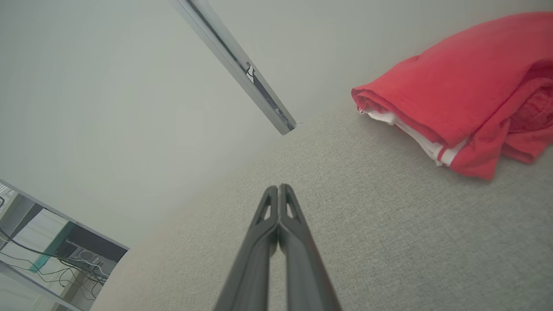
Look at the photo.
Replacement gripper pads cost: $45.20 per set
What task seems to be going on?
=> The robot seems to be handling or folding laundry on a flat surface.
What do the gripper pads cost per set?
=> $45.20 per set
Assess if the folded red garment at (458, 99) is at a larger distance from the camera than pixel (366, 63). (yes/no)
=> No.
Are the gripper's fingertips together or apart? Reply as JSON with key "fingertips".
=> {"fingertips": "together"}
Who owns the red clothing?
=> The photo can't show who owns it.
